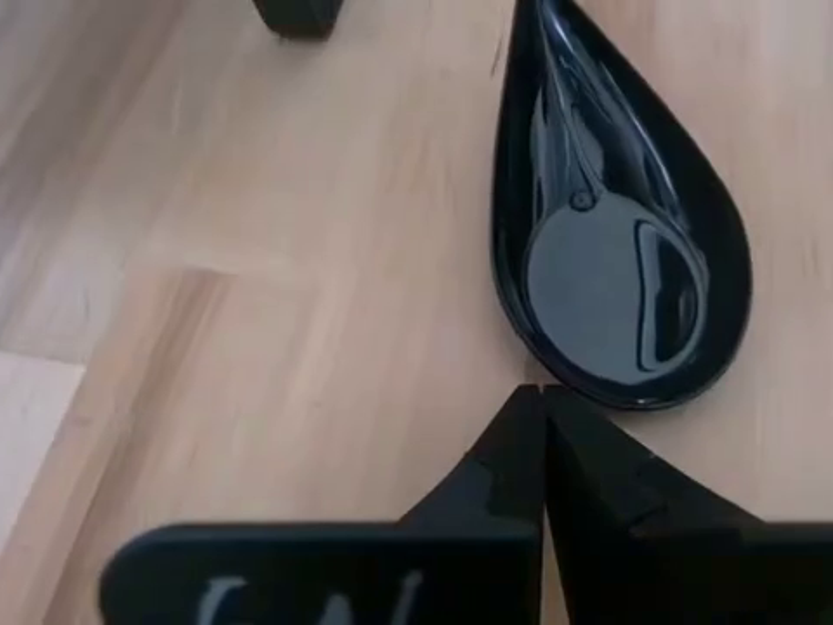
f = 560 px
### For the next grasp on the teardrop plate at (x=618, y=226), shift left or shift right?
Going by the photo, right.

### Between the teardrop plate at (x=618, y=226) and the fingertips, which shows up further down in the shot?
In the shot, the fingertips appear further down.

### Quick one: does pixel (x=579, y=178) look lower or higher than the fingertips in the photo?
In the photo, pixel (x=579, y=178) appears higher than the fingertips.

